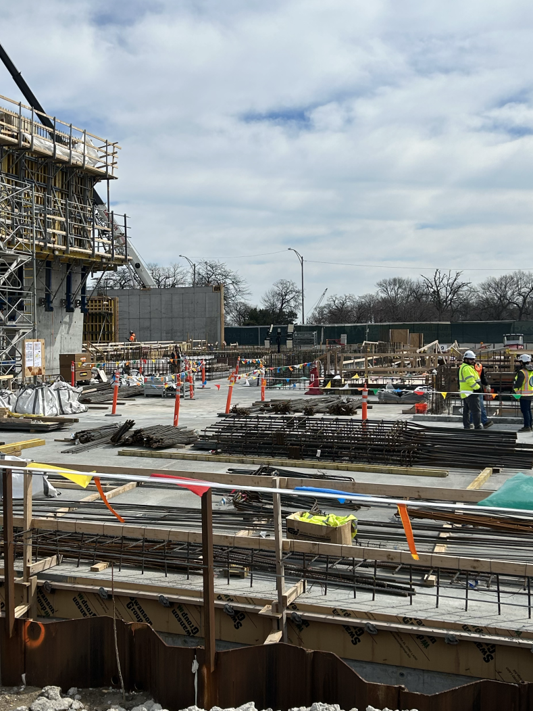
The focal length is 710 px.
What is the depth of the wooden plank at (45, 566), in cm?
771.1
